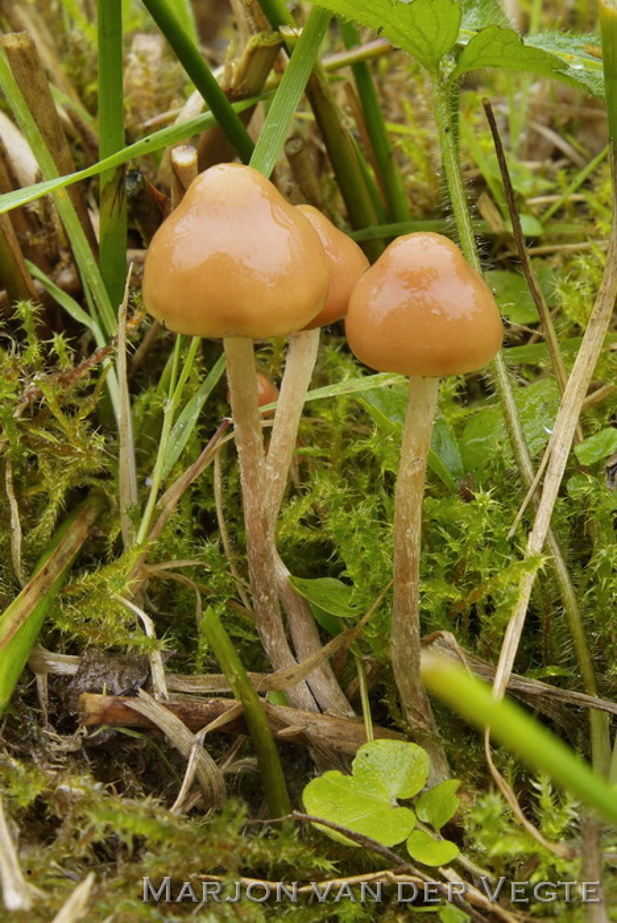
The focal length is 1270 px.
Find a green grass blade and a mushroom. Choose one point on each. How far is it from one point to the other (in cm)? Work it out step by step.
Green grass blade: at (377, 133), depth ≈ 18.9 cm
Mushroom: at (239, 302), depth ≈ 12.5 cm
Difference in the image plane ≈ 3.7 cm
Depth difference = 18.9 - 12.5 = 6.4 cm
Straight-line distance = √(difference in the image plane² + depth difference²) = √(3.7² + 6.4²) = 7.4 cm
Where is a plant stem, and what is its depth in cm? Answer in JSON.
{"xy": [513, 421], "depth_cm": 16.1}
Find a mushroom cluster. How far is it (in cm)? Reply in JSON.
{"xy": [292, 296], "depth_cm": 12.7}
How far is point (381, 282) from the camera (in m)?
0.131
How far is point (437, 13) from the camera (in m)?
0.143
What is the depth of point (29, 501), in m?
0.173
